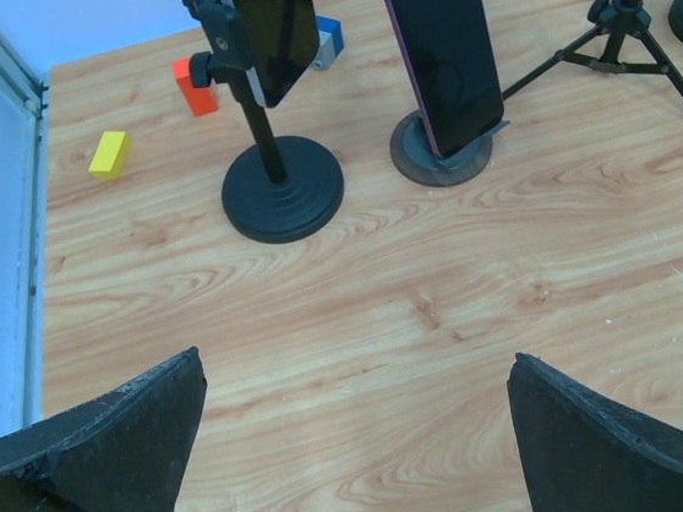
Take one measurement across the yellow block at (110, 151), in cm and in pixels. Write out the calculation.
Real size ≈ 5.4 cm
Edges: (99, 179), (120, 131)
Size in pixels = √((120 − 99)² + (179 − 131)²) = 52 px
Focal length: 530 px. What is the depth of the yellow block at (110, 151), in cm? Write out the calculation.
Distance = focal length × real size / size in pixels = 530 × 5.4 / 52 = 55.0 cm
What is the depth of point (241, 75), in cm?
33.5
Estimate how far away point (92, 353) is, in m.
0.44
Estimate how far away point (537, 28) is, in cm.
54.9
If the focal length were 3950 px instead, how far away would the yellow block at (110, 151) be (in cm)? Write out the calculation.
Distance = focal length × real size / size in pixels = 3950 × 5.4 / 52 = 410.2 cm
